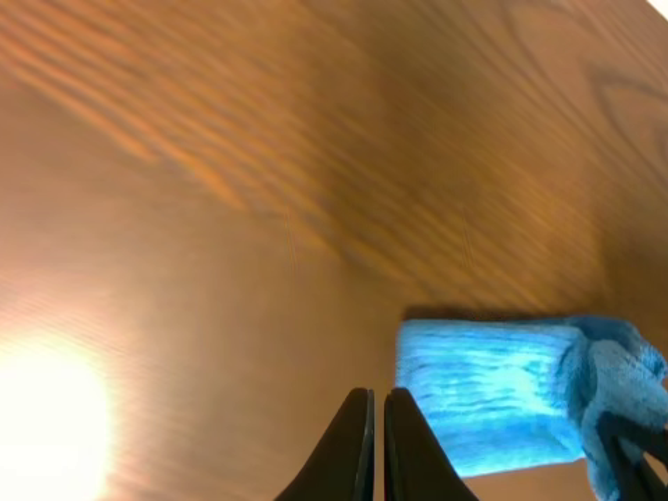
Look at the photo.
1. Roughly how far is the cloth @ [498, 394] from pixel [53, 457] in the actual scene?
roughly 28.8 cm
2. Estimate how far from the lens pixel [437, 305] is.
roughly 33.4 cm
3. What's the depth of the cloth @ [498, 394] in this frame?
roughly 32.7 cm
